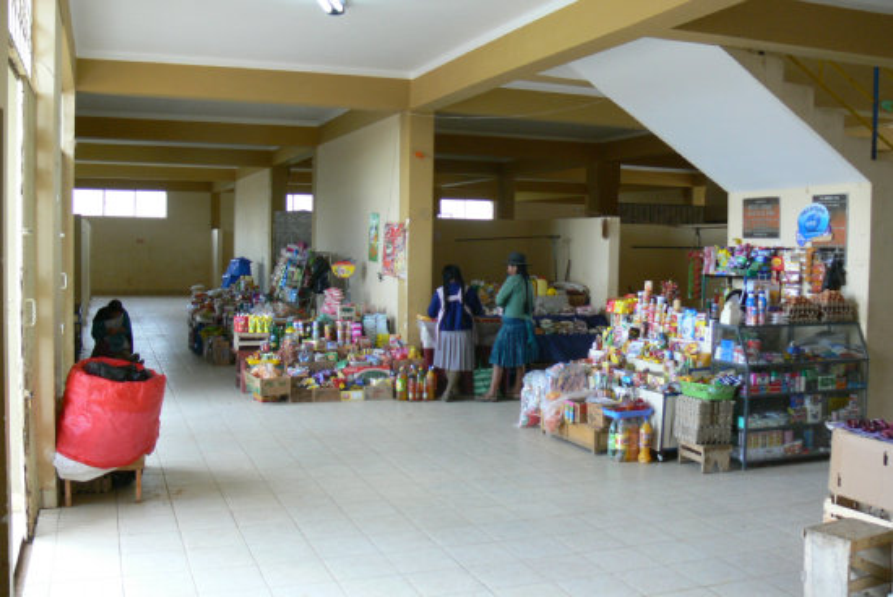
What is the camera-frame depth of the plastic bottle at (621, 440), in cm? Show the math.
Edges: (623, 419), (622, 461)
Real size parallel to the image plane ≈ 36.0 cm
Size in the image = √((623 - 622)² + (461 - 419)²) = 42 px
Focal length ≈ 860 px
Distance from the camera = focal length · real size / size in the image = 860 · 36.0 / 42 = 737.1 cm
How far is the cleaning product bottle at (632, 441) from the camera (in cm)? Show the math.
Edges: (633, 420), (631, 462)
Real size parallel to the image plane ≈ 36.1 cm
Size in the image = √((633 - 631)² + (462 - 420)²) = 42 px
Distance from the camera = focal length · real size / size in the image = 860 · 36.1 / 42 = 739.2 cm
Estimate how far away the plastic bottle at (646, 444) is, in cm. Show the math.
Edges: (645, 420), (645, 463)
Real size parallel to the image plane ≈ 37.2 cm
Size in the image = 463 - 420 = 43 px
Distance from the camera = focal length · real size / size in the image = 860 · 37.2 / 43 = 744.0 cm
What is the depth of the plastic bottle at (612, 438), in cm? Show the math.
Edges: (612, 419), (612, 457)
Real size parallel to the image plane ≈ 32.6 cm
Size in the image = 457 - 419 = 38 px
Distance from the camera = focal length · real size / size in the image = 860 · 32.6 / 38 = 737.8 cm
